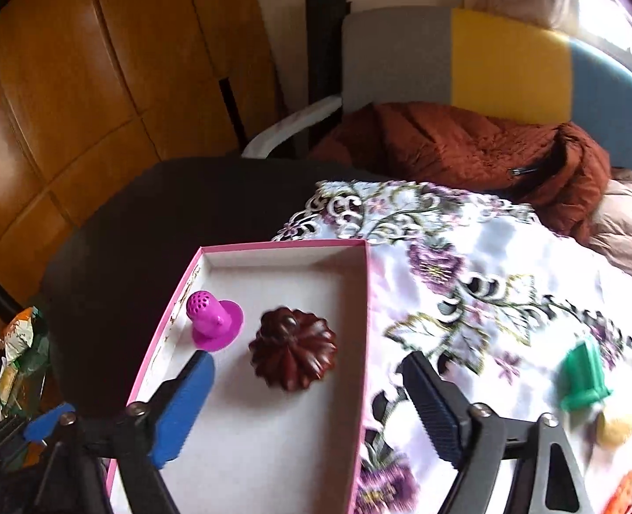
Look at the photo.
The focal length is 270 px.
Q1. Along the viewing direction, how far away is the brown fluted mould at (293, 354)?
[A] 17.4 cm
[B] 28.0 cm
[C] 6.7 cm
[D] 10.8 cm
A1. A

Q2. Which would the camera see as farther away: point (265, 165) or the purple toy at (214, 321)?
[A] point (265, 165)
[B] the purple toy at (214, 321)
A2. A

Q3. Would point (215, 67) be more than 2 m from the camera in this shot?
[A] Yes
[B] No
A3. B

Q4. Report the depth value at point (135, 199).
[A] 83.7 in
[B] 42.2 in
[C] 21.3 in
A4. C

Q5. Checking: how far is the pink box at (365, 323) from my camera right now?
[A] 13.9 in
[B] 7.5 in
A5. B

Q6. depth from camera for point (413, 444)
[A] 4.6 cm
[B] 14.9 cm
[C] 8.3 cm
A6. B

